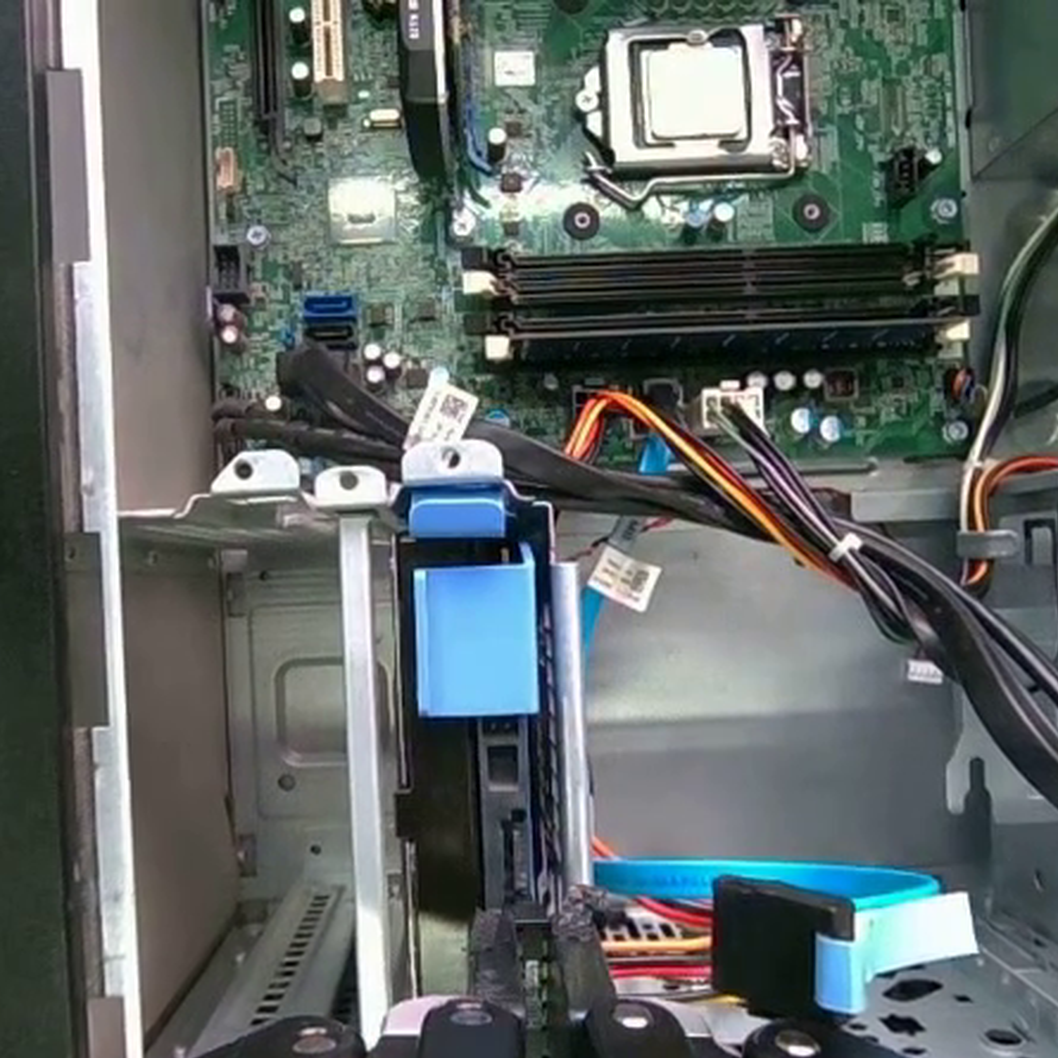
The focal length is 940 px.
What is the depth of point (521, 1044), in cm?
10.5
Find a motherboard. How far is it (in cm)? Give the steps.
Pixel: (536, 203)
Edge pixels: (215, 229), (964, 229)
Apparent size = 964 - 215 = 749 px
True size ≈ 24.3 cm
Depth = focal length * true size / apparent size = 940 * 24.3 / 749 = 30.5 cm
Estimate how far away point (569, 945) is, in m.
0.14
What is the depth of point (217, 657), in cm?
30.7
